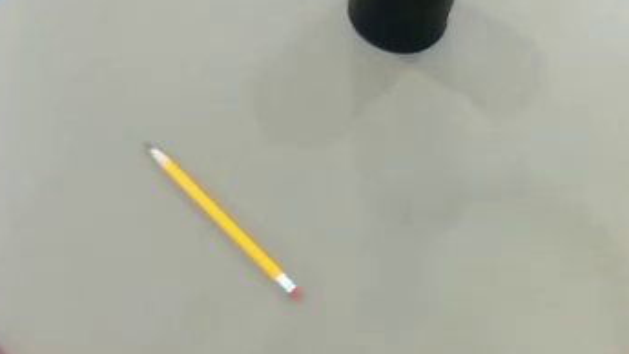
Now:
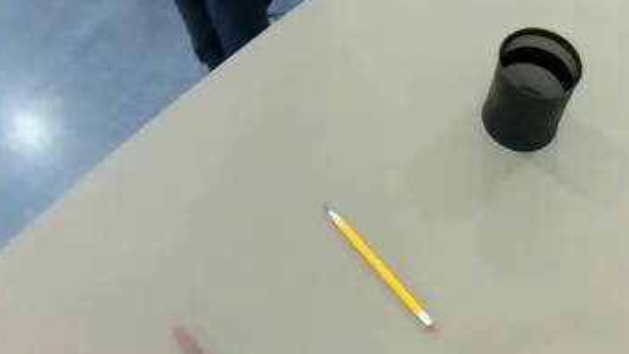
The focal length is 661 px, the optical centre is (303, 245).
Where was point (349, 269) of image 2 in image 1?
[180, 224]
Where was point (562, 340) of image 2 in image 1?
[470, 297]
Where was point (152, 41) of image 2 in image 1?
out of view
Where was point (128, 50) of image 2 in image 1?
out of view
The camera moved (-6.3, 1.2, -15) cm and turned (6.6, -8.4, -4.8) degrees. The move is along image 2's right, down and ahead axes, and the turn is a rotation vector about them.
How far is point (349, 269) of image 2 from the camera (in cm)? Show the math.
Same point in image 1: (180, 224)
Lens distortion: small
With the camera's turn undone = (180, 224) rotated by (-6.6, 8.4, 4.8) degrees = (277, 294)
Parallax in x = 277 - 349 = -72 px
Pixels from centre = 277 - 303 = -26 px
Depth = (focal length · move right - pixels from centre · move ahead) / parallax = (661 · (-6.3) - (-26) · (-15)) / (-72) = (-4164.3 - 390) / (-72) = -4554.3 / (-72) = 63.3 cm
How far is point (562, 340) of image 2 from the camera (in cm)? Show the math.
Same point in image 1: (470, 297)
Lens distortion: too large to triangulate
Depth by eye ≈ 57.7 cm
